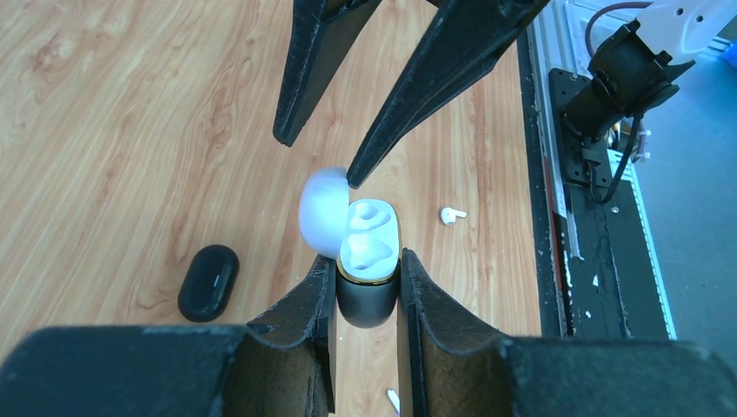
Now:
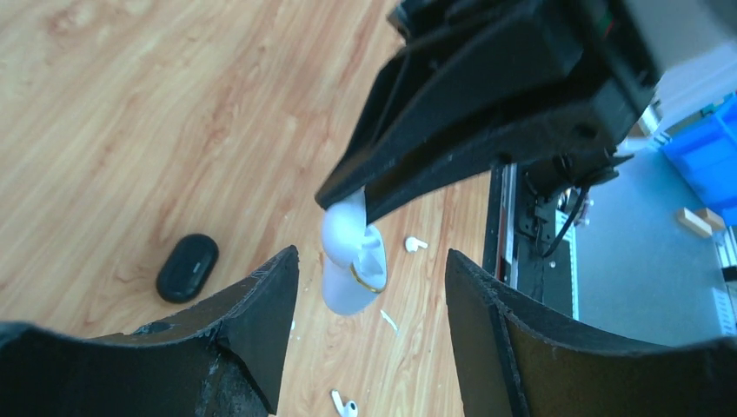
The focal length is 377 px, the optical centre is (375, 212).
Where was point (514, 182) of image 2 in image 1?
[552, 127]
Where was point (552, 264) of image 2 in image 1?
[614, 209]
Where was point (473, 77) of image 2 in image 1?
moved
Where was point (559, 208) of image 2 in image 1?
[610, 146]
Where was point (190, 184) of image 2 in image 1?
[199, 195]
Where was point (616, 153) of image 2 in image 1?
[672, 61]
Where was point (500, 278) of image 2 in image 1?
[556, 235]
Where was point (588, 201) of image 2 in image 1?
[644, 132]
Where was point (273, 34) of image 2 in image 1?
[259, 24]
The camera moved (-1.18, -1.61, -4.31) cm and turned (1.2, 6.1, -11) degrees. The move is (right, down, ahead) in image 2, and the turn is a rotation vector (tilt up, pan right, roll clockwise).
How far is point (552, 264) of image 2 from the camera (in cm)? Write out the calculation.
In image 1: (614, 209)
Lens distortion: small
Without the rotation = (614, 209) rotated by (-1.2, -6.1, 11) degrees = (557, 256)
Disparity in y = 256 - 264 = -8 px, too small to triangulate
Depth: about 54.3 cm
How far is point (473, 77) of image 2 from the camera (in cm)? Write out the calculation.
In image 1: it moved, so can't triangulate
Depth: about 12.3 cm
